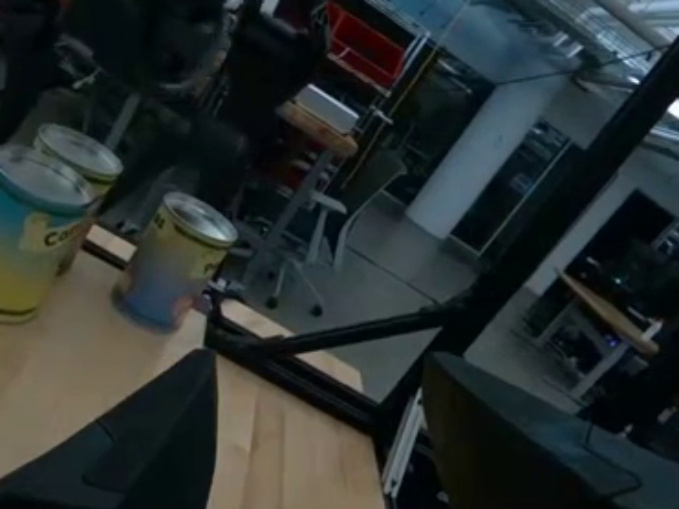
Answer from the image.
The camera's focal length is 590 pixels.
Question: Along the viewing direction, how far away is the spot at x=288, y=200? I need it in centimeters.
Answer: The depth is 302.4 cm.

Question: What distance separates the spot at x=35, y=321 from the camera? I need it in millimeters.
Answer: 389 mm from the camera.

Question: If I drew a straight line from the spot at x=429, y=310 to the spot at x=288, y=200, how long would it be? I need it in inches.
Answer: Just about 89.6 in.

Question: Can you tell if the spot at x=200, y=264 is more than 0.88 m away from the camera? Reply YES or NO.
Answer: NO

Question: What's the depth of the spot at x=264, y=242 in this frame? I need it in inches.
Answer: About 118.8 in.

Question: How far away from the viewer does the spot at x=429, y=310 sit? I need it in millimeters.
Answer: I'd estimate 809 mm.

